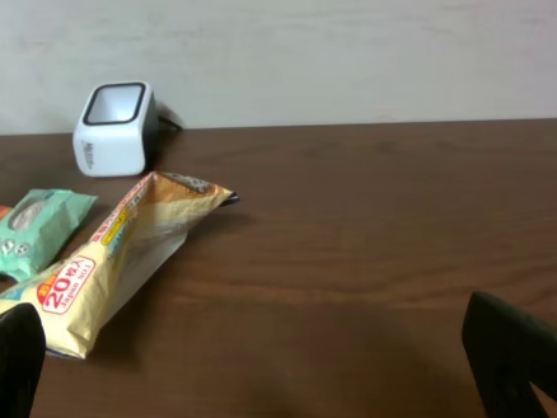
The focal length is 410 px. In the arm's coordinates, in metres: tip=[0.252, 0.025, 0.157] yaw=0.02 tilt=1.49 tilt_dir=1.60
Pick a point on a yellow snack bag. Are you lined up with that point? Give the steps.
Yellow snack bag: at (84, 289)
Where the gripper would land, going straight down: below the picture
Error right in the picture ≈ -0.107 m
Error up in the picture ≈ 0.120 m
Picture right, in the arm's axes = (cos(yaw), sin(yaw)) = (cos(0.02), sin(0.02)) = (1.000, 0.020)
Picture up, in the arm's axes = (-sin(yaw), cos(yaw)) = (-0.020, 1.000)
Move = error right × picture right + error up × picture up = -0.107 × (1.000, 0.020) + 0.120 × (-0.020, 1.000) = (-0.109, 0.118) m
Target = tip + move = (0.252, 0.025) + (-0.109, 0.118) = (0.143, 0.143) m
Length of the move = √((-0.109)² + 0.118²) = 0.161 m
Lined up (within 0.02 m)? 0.161 ≥ 0.02, so no
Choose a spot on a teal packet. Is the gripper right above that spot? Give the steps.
Teal packet: at (15, 252)
Where the gripper would land, going straight down: below the picture
Error right in the picture ≈ -0.213 m
Error up in the picture ≈ 0.216 m
Picture right, in the arm's axes = (cos(yaw), sin(yaw)) = (cos(0.02), sin(0.02)) = (1.000, 0.020)
Picture up, in the arm's axes = (-sin(yaw), cos(yaw)) = (-0.020, 1.000)
Move = error right × picture right + error up × picture up = -0.213 × (1.000, 0.020) + 0.216 × (-0.020, 1.000) = (-0.217, 0.212) m
Target = tip + move = (0.252, 0.025) + (-0.217, 0.212) = (0.035, 0.237) m
Length of the move = √((-0.217)² + 0.212²) = 0.303 m
Lined up (within 0.02 m)? 0.303 ≥ 0.02, so no
